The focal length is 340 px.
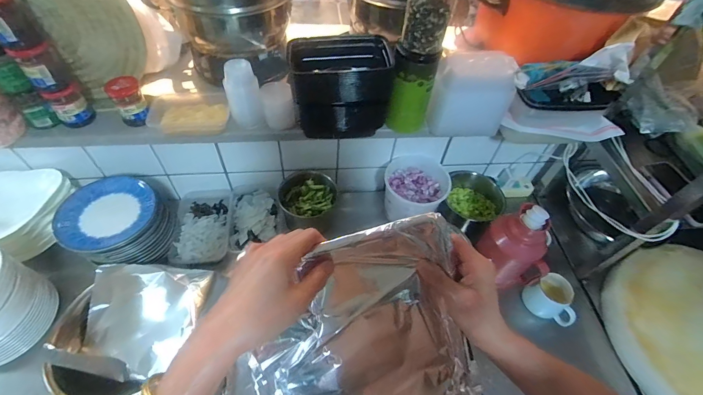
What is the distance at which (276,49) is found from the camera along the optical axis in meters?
0.889

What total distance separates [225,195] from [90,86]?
382mm

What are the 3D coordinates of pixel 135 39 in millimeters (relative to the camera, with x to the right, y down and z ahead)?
(-444, -326, 699)

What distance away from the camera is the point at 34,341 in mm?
722

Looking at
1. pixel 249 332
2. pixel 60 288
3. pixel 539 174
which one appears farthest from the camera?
pixel 539 174

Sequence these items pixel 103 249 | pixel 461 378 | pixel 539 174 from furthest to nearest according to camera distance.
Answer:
1. pixel 539 174
2. pixel 103 249
3. pixel 461 378

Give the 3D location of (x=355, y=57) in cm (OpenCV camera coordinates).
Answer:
(0.7, -28.2, 68.3)

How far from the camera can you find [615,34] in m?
0.792

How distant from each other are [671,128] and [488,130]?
0.391 m

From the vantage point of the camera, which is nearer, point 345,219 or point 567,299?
point 567,299

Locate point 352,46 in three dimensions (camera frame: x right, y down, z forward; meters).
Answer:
(0.001, -0.305, 0.684)

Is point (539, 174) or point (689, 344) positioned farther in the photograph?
point (539, 174)

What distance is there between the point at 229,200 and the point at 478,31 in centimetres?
87.0

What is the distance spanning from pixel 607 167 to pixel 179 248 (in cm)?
107.4

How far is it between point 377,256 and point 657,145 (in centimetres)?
89.3

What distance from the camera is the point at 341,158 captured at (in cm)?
91.8

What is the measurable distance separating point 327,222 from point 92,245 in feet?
1.729

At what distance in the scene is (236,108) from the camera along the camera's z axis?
749mm

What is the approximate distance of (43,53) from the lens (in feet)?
2.122

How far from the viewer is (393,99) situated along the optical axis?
73.8 cm

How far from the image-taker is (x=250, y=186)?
949mm

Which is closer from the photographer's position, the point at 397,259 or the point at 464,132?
the point at 397,259

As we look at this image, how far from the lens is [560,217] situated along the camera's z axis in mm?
1085
